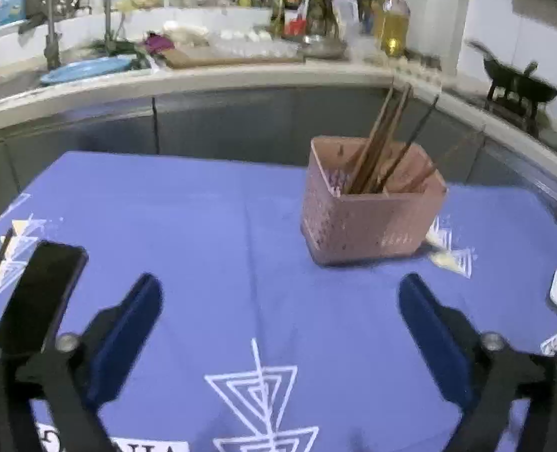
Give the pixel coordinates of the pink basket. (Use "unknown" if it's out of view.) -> (x=367, y=207)
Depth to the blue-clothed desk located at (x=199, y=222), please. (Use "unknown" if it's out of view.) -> Somewhere near 39.8 cm.
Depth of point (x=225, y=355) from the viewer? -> I'd say 26.6 cm.
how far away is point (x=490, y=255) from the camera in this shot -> 40.9 cm.
